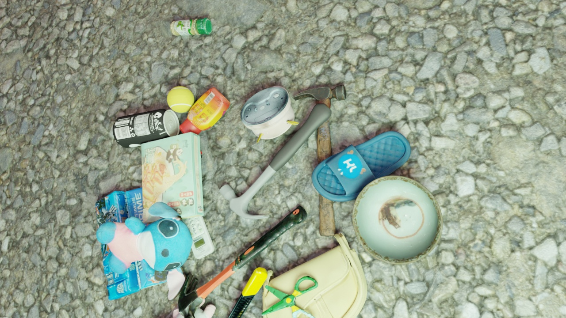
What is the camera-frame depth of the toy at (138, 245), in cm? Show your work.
Edge pixels: (167, 204), (168, 299)
Real size across the line of sight ≈ 20.5 cm
Size in the image = √((168 − 167)² + (299 − 204)²) = 95 px
Focal length ≈ 410 px
Distance from the camera = focal length × real size ÷ size in the image = 410 × 20.5 ÷ 95 = 88.5 cm
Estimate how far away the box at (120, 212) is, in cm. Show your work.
Edge pixels: (110, 192), (140, 290)
Real size across the line of sight ≈ 24.2 cm
Size in the image = √((140 − 110)² + (290 − 192)²) = 102 px
Distance from the camera = focal length × real size ÷ size in the image = 410 × 24.2 ÷ 102 = 97.3 cm
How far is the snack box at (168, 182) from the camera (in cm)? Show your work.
Edge pixels: (182, 133), (182, 218)
Real size across the line of sight ≈ 19.8 cm
Size in the image = 218 − 133 = 85 px
Distance from the camera = focal length × real size ÷ size in the image = 410 × 19.8 ÷ 85 = 95.5 cm
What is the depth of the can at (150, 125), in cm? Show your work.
Edge pixels: (113, 134), (179, 121)
Real size across the line of sight ≈ 16.6 cm
Size in the image = √((179 − 113)² + (134 − 121)²) = 67 px
Distance from the camera = focal length × real size ÷ size in the image = 410 × 16.6 ÷ 67 = 101.6 cm
